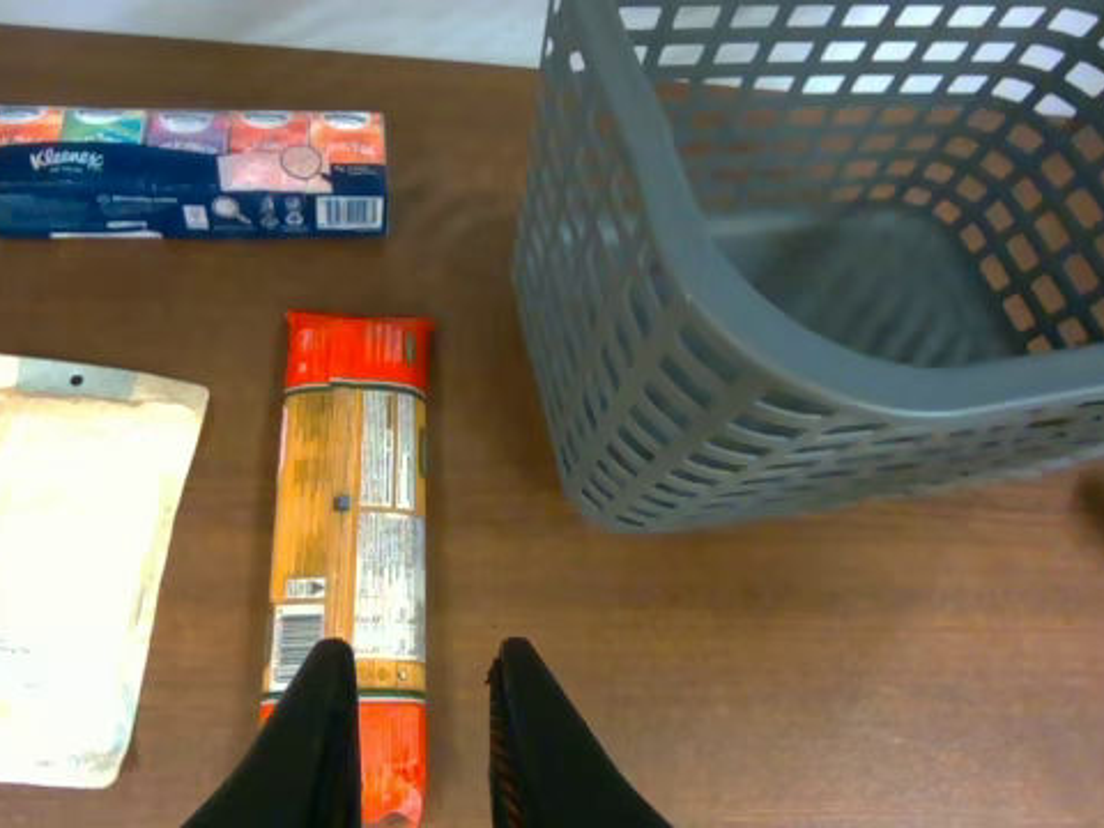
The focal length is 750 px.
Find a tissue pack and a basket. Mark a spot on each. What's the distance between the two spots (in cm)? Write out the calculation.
Tissue pack: at (180, 194), depth ~ 48.8 cm
Basket: at (822, 392), depth ~ 19.2 cm
Offset across the image ~ 30.8 cm
Depth offset = 48.8 - 19.2 = 29.6 cm
Total distance = sqrt(offset across the image**2 + depth offset**2) = sqrt(30.8**2 + 29.6**2) = 42.7 cm
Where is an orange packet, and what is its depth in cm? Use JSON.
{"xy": [357, 541], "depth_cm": 41.7}
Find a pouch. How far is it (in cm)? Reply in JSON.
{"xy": [19, 564], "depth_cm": 39.9}
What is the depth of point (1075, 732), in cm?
44.9
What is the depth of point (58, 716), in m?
0.377
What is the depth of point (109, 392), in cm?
45.4
